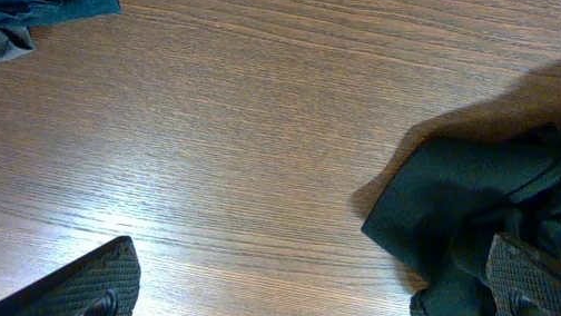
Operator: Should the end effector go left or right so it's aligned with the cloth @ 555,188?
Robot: Right
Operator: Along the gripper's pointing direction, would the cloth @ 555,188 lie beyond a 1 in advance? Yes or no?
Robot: Yes
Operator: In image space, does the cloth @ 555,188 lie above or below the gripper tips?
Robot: Above
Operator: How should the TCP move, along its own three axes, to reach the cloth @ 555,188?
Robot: 5.1 in to the right; 1.6 in down; 3.4 in forward
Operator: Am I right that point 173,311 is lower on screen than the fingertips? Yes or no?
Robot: Yes
